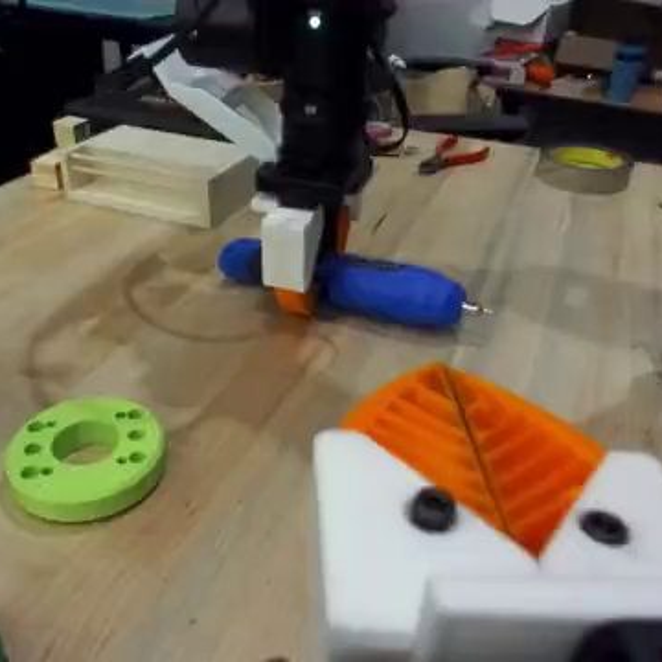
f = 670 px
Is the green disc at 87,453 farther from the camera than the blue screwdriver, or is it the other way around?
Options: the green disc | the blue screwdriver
the blue screwdriver
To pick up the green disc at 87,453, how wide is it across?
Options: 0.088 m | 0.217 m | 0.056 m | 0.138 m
0.088 m
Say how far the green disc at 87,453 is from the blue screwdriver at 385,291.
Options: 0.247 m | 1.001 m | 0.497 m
0.247 m
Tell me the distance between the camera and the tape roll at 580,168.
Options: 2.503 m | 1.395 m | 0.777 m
0.777 m
